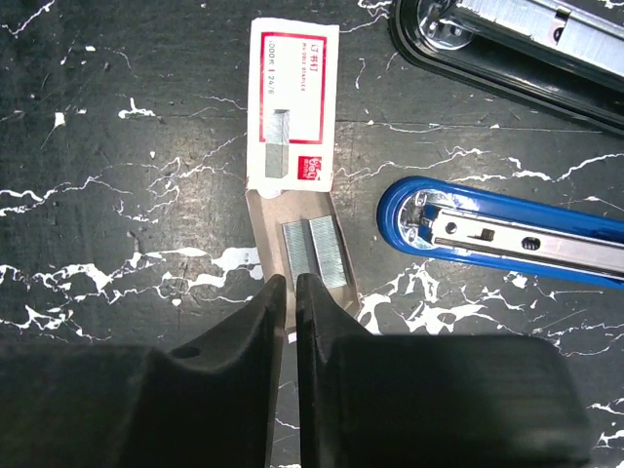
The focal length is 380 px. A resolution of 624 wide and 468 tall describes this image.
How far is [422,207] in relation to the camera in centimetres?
17.6

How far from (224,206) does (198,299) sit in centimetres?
4.9

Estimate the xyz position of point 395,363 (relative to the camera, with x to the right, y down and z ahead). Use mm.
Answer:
(7, 11, 33)

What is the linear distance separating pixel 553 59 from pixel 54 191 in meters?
0.223

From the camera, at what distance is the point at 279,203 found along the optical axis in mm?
175

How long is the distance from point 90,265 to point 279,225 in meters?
0.095

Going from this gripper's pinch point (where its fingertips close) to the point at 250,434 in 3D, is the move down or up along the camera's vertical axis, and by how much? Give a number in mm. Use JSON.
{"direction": "down", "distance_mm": 18}

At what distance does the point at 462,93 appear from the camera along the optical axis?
17.7 centimetres

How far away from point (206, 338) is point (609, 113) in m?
0.205

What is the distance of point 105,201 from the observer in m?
0.179

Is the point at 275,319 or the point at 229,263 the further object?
the point at 229,263

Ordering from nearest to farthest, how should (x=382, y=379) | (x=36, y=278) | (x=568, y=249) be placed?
(x=382, y=379) → (x=568, y=249) → (x=36, y=278)

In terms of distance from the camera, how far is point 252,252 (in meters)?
0.187

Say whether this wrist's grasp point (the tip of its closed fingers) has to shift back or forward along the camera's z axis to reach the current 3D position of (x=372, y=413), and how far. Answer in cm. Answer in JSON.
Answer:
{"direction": "back", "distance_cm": 11.5}

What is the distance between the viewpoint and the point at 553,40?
5.72 inches

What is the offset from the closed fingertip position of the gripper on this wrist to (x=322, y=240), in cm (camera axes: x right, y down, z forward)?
(1.3, -1.5, 3.0)

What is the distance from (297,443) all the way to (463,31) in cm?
21.8

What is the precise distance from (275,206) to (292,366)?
0.085 m

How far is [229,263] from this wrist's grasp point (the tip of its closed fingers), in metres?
0.050

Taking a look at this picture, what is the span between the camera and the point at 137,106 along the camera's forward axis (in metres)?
0.171

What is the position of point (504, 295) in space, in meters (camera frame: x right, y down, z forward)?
(0.099, 0.030, 0.197)

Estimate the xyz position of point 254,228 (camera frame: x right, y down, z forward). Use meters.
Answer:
(-0.027, -0.004, 0.183)

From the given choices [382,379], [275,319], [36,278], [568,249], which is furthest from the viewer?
[36,278]

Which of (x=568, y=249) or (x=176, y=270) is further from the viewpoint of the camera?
(x=176, y=270)

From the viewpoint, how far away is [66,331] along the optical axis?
19.1 centimetres

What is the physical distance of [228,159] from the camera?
178 mm

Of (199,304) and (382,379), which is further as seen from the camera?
(199,304)
